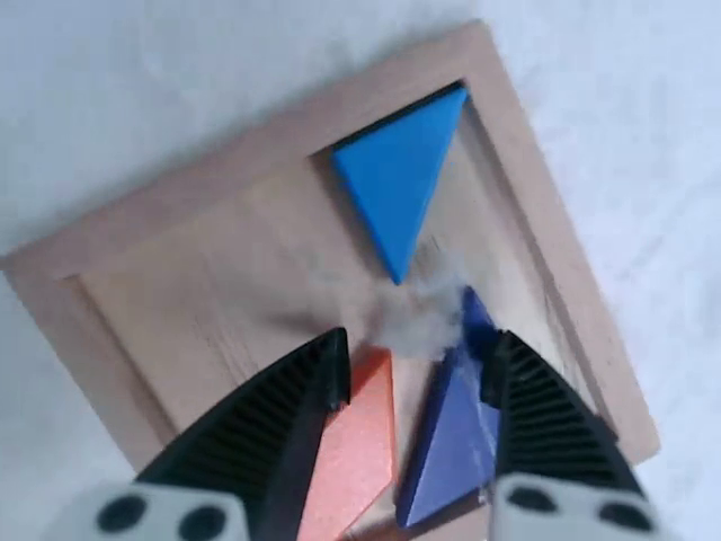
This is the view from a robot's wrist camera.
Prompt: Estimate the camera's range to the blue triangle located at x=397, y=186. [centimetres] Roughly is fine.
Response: 12 cm

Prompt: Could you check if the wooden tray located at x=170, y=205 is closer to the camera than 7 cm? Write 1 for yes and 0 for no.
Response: 0

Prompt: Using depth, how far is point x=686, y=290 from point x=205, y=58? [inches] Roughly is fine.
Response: 5 in

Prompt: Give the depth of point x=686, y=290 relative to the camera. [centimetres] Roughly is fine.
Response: 14 cm

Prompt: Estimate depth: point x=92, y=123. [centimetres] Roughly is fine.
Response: 11 cm

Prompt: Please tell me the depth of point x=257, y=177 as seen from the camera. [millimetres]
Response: 116 mm

